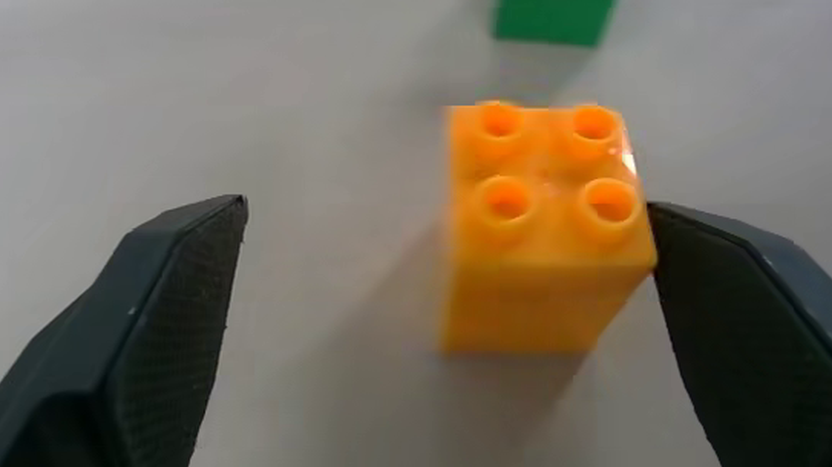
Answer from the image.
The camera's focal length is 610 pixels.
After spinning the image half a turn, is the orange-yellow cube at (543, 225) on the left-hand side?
yes
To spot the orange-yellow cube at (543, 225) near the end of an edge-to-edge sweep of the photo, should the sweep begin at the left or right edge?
left
